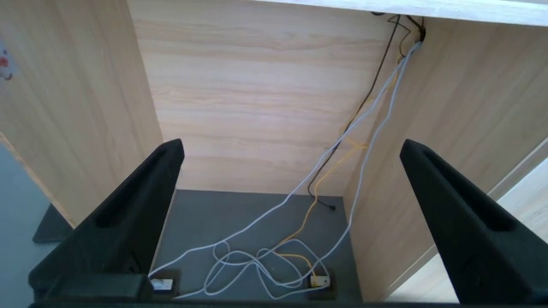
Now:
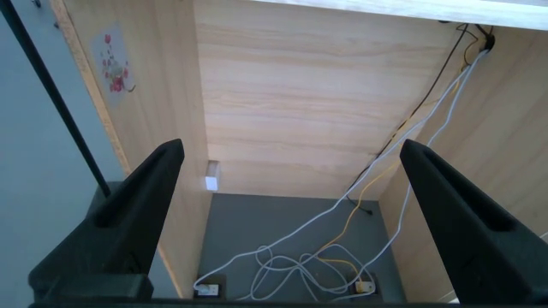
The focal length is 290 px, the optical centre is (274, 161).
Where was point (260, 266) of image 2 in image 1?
[216, 261]
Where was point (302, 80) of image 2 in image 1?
[246, 75]
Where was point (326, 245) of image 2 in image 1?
[285, 240]
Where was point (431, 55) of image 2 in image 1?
[370, 48]
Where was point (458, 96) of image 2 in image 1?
[400, 88]
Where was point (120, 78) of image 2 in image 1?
out of view
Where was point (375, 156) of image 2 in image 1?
[330, 151]
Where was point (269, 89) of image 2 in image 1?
[214, 83]
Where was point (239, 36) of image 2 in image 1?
[176, 31]
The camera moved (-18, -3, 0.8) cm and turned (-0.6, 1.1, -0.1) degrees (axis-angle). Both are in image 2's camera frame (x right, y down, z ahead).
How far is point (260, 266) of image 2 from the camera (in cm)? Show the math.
In image 1: (216, 261)
Lens distortion: small
With the camera's turn undone = (216, 261) rotated by (0.6, -1.1, 0.1) degrees = (210, 258)
Shift in x = 210 - 260 = -50 px
Pixels from centre = 210 - 274 = -64 px
Depth = (focal length · move right - pixels from centre · move ahead) / shift = (290 · (-18) - (-64) · 0.8) / (-50) = (-5220 - (-51.2)) / (-50) = -5168.8 / (-50) = 103.4 cm
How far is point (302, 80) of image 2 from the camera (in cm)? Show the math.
In image 1: (246, 75)
Lens distortion: small
With the camera's turn undone = (246, 75) rotated by (0.6, -1.1, 0.1) degrees = (240, 71)
Shift in x = 240 - 302 = -62 px
Pixels from centre = 240 - 274 = -34 px
Depth = (focal length · move right - pixels from centre · move ahead) / shift = (290 · (-18) - (-34) · 0.8) / (-62) = (-5220 - (-27.2)) / (-62) = -5192.8 / (-62) = 83.8 cm
